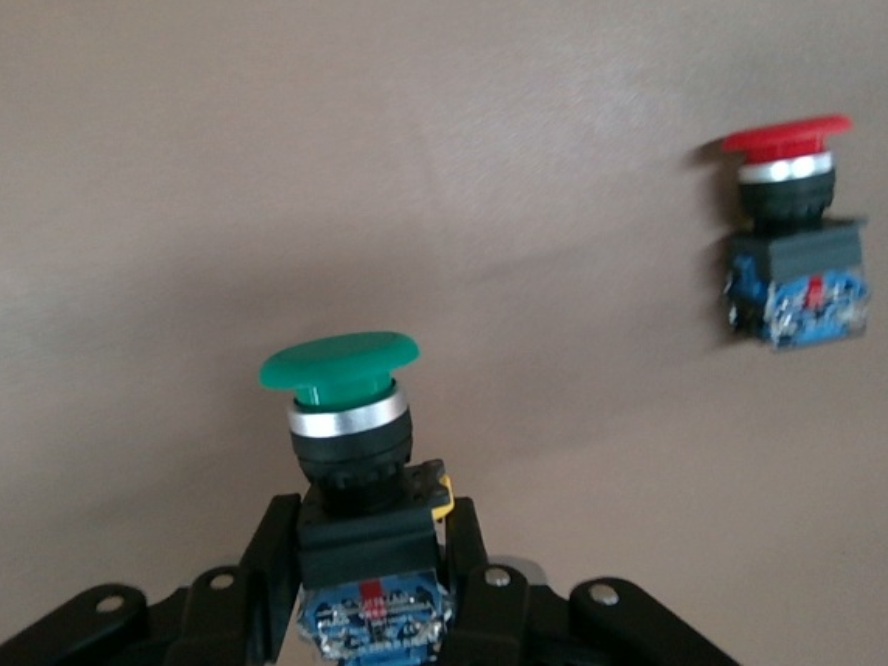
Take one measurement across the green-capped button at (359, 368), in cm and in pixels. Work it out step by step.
True size: about 3.6 cm
Edge pixels: (266, 387), (415, 358)
Size in pixels = sqrt((415 - 266)^2 + (387 - 358)^2) = 152 px
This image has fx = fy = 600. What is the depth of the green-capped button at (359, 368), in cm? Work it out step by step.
Distance from the camera = focal length * true size / size in pixels = 600 * 3.6 / 152 = 14.2 cm
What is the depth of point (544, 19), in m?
0.218
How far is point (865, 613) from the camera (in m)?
0.261
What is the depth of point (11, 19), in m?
0.213
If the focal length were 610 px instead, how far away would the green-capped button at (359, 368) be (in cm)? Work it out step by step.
Distance from the camera = focal length * true size / size in pixels = 610 * 3.6 / 152 = 14.4 cm
